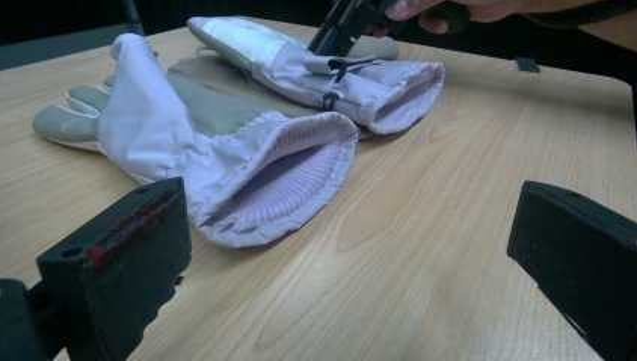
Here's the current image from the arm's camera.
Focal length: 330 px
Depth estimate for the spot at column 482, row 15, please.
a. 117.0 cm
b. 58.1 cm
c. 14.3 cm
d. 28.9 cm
d
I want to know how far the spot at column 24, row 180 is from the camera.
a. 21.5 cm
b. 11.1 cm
a
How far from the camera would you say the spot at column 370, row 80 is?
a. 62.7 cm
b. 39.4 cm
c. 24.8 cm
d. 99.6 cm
c
